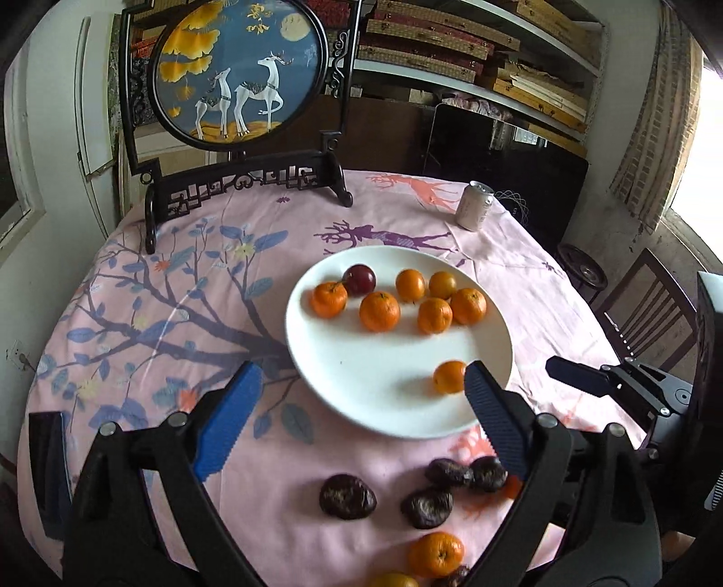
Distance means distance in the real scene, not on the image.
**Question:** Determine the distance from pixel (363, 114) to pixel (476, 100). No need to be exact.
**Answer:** It's about 0.58 metres.

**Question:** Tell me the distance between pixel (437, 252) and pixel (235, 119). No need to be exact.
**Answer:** The distance is about 0.40 metres.

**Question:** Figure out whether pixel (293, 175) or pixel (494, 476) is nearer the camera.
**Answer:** Pixel (494, 476) is the nearer one.

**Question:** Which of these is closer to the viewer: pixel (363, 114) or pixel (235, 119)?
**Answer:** Pixel (235, 119), I think.

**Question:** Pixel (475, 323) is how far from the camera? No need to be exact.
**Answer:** It's about 0.33 metres away.

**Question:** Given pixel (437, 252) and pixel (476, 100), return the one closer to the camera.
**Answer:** That's pixel (437, 252).

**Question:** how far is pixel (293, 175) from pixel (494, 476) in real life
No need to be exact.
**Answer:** The distance is about 0.56 metres.

